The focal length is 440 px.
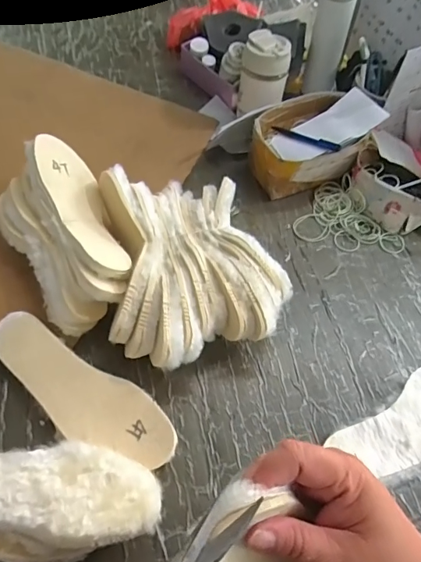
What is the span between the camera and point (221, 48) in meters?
0.861

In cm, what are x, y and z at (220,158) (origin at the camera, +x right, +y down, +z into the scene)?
(1.8, -22.3, 80.8)

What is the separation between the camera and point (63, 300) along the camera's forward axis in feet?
1.810

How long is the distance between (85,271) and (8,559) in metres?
0.308

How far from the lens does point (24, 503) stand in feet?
1.407

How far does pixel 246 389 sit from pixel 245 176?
1.262 feet

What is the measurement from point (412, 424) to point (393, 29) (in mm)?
700

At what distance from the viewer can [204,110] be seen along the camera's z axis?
2.845ft

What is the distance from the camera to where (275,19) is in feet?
2.959

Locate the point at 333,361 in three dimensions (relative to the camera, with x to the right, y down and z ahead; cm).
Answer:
(16.6, 10.9, 60.1)

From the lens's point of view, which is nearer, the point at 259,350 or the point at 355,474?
the point at 355,474

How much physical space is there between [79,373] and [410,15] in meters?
0.800

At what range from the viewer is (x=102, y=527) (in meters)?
0.418

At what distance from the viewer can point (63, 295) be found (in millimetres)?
556

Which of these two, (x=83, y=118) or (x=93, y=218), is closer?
(x=93, y=218)

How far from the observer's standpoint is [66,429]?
1.668 ft

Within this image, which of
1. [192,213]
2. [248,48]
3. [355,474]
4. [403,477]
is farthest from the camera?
[248,48]

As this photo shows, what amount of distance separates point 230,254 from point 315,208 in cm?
25.0

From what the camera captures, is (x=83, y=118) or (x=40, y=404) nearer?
(x=40, y=404)

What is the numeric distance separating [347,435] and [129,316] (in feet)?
0.969

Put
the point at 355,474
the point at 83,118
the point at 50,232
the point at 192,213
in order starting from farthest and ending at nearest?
1. the point at 83,118
2. the point at 192,213
3. the point at 50,232
4. the point at 355,474

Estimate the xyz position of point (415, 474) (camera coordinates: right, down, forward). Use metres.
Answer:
(0.239, 0.225, 0.517)

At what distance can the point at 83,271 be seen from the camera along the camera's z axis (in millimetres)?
546
